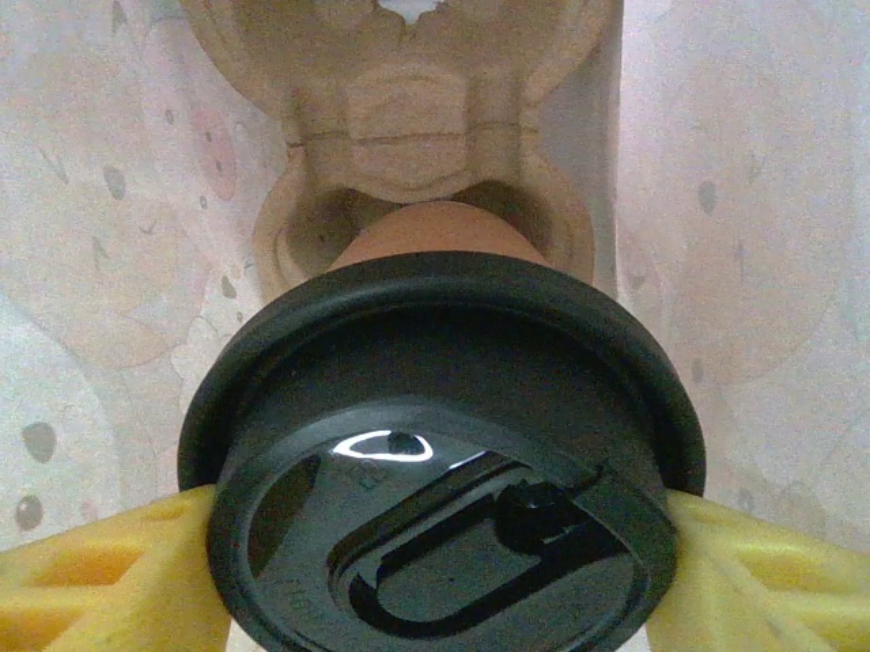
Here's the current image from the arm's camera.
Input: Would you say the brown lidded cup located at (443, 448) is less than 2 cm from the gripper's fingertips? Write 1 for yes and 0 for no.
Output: 0
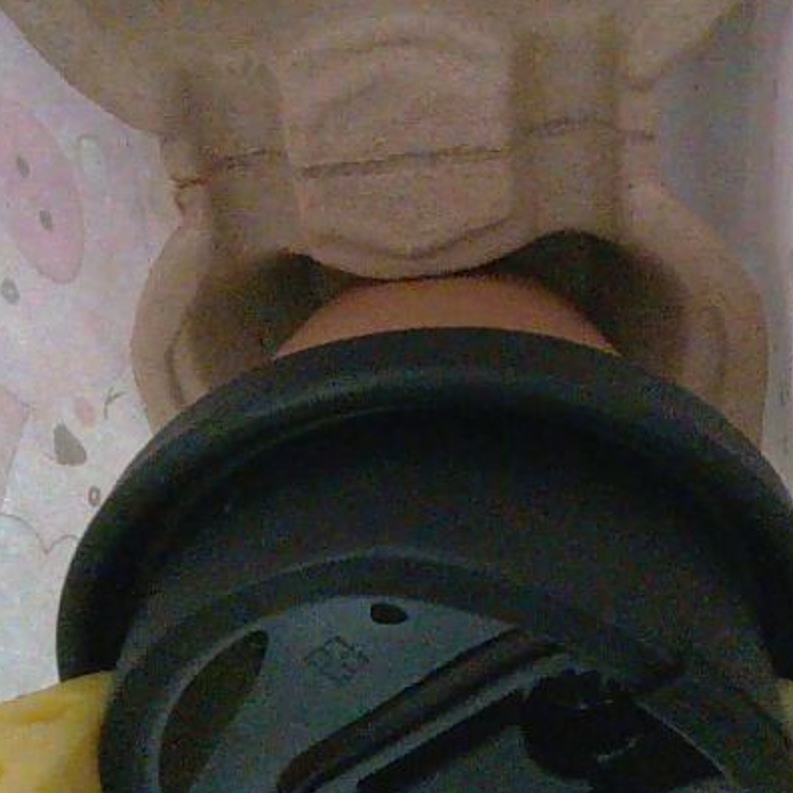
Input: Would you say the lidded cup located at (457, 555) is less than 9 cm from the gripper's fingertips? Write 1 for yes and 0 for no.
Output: 1
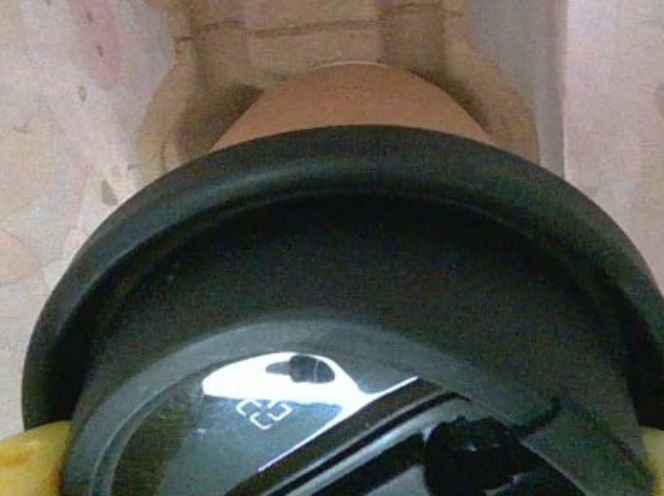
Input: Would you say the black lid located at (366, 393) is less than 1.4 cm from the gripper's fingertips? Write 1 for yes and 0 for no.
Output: 0
